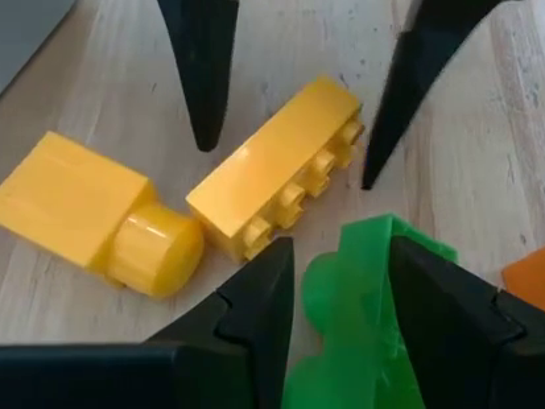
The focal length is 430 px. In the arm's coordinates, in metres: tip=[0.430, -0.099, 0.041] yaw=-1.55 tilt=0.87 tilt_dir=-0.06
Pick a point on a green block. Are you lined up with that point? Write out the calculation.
Green block: at (368, 317)
Going straight down, the gripper lands at: (330, 266)
Offset right in the picture ≈ 0.008 m
Offset up in the picture ≈ -0.016 m
Picture right, in the arm's axes = (cos(yaw), sin(yaw)) = (cos(-1.55), sin(-1.55)) = (0.021, -1.000)
Picture up, in the arm's axes = (-sin(yaw), cos(yaw)) = (1.000, 0.021)
Move = offset right × picture right + offset up × picture up = 0.008 × (0.021, -1.000) + (-0.016) × (1.000, 0.021) = (-0.016, -0.008) m
Goal = tip + move = (0.430, -0.099) + (-0.016, -0.008) = (0.414, -0.107) m
Length of the move = √((-0.016)² + (-0.008)²) = 0.018 m
Lined up (within 0.02 m)? 0.018 < 0.02, so yes
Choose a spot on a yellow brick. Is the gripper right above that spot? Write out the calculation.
Yellow brick: at (275, 165)
Going straight down, the gripper lands at: (330, 266)
Offset right in the picture ≈ -0.016 m
Offset up in the picture ≈ 0.031 m
Picture right, in the arm's axes = (cos(yaw), sin(yaw)) = (cos(-1.55), sin(-1.55)) = (0.021, -1.000)
Picture up, in the arm's axes = (-sin(yaw), cos(yaw)) = (1.000, 0.021)
Move = offset right × picture right + offset up × picture up = -0.016 × (0.021, -1.000) + 0.031 × (1.000, 0.021) = (0.031, 0.017) m
Goal = tip + move = (0.430, -0.099) + (0.031, 0.017) = (0.461, -0.082) m
Length of the move = √(0.031² + 0.017²) = 0.035 m
Lined up (within 0.02 m)? 0.035 ≥ 0.02, so no
